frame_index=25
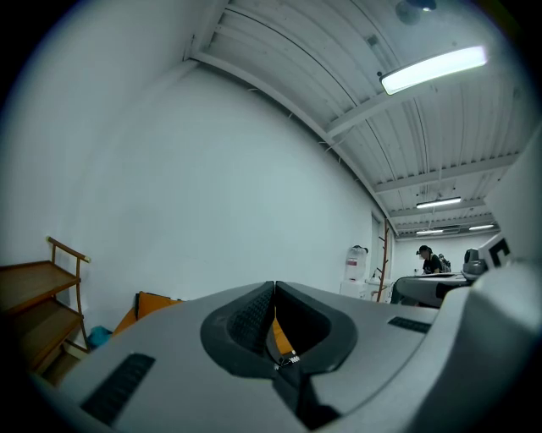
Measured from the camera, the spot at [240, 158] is 103.5 centimetres away.
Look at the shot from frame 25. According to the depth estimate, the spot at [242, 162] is 104.1 centimetres from the camera.
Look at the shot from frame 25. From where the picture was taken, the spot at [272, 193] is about 116.7 centimetres away.
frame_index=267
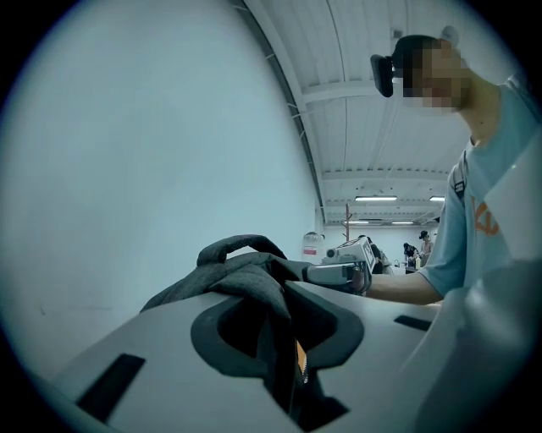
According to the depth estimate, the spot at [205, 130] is 37.0 centimetres from the camera.
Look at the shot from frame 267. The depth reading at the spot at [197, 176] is 36.0 centimetres.
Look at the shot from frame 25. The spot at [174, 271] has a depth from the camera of 65.1 centimetres.
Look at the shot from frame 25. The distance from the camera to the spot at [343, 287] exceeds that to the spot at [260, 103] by 30.6 centimetres.
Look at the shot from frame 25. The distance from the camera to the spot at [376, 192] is 254.9 centimetres.
